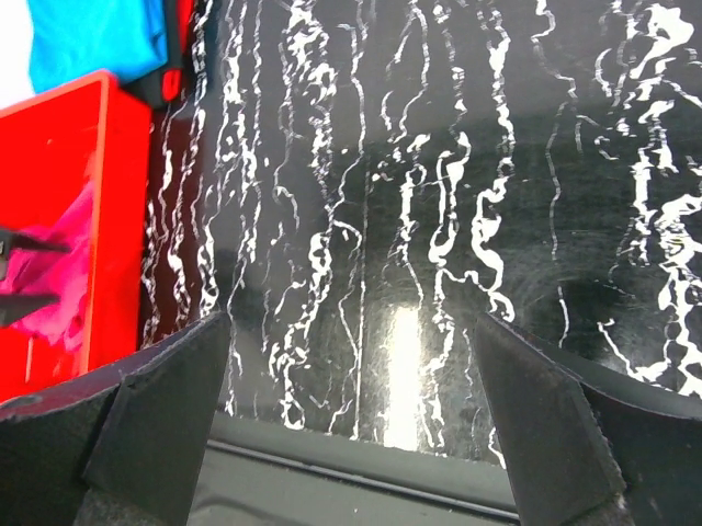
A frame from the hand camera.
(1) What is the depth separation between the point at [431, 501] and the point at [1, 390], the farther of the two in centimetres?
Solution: 27
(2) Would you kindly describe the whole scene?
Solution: The view looks down on a shiny dark surface, with gripper fingers reaching in from the bottom. On the left is a red bin with reddish-pink fabric inside and dark prongs reaching into it. Folded fabric, including a bright blue piece, sits near the upper left.
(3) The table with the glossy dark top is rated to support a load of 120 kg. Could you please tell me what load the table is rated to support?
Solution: 120 kg
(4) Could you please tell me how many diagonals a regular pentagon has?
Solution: A regular pentagon has five diagonals.
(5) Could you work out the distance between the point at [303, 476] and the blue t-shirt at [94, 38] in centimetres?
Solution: 61
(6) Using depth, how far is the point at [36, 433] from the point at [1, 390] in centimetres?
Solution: 77
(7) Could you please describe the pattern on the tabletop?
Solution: It has a marble-like pattern of irregular white veins on a black background.
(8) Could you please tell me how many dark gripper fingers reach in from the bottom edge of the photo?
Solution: Two dark gripper fingers reach in from the bottom edge.
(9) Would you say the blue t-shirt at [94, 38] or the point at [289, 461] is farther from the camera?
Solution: blue t-shirt at [94, 38]
